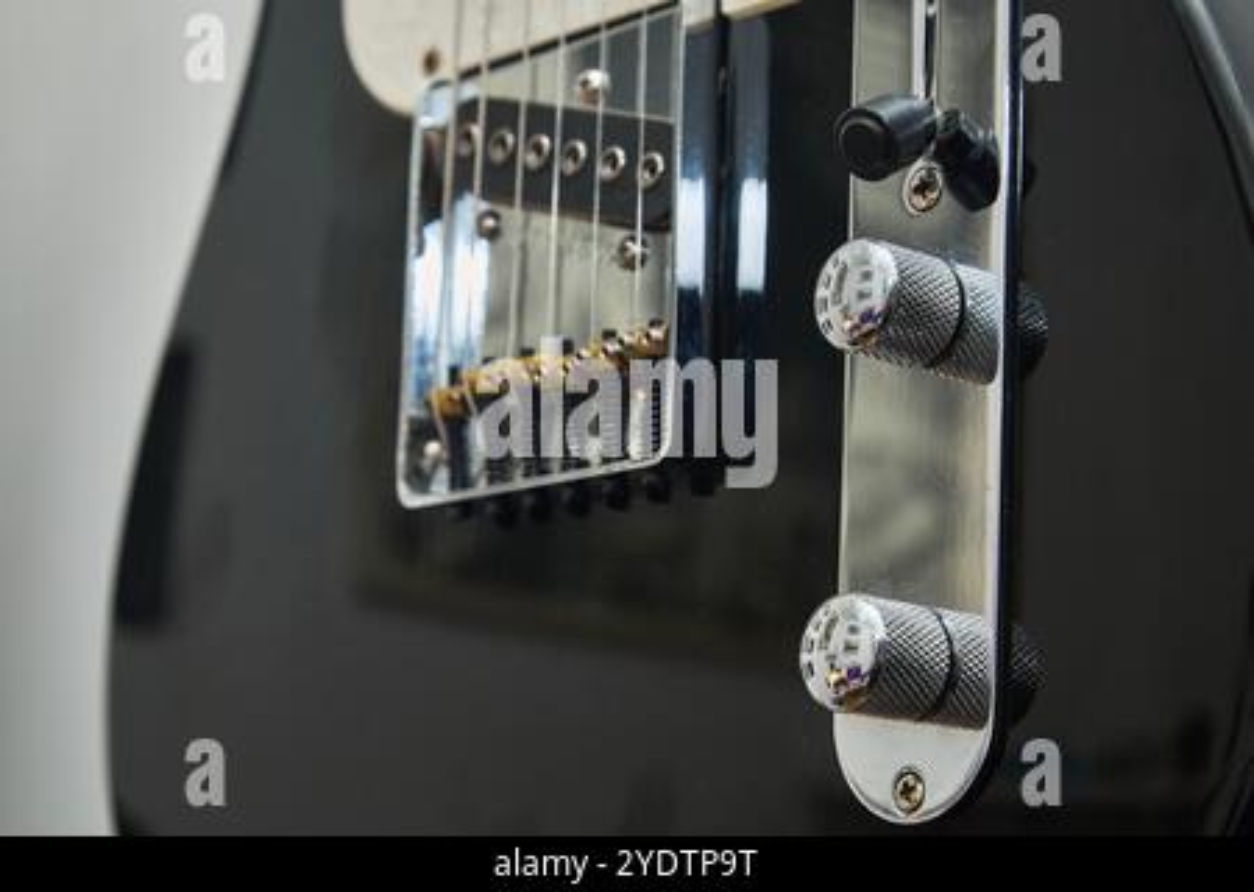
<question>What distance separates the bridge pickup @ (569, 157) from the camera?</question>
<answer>915 mm</answer>
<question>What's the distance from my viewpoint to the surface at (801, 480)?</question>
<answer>838 mm</answer>
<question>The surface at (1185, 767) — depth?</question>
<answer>746 mm</answer>
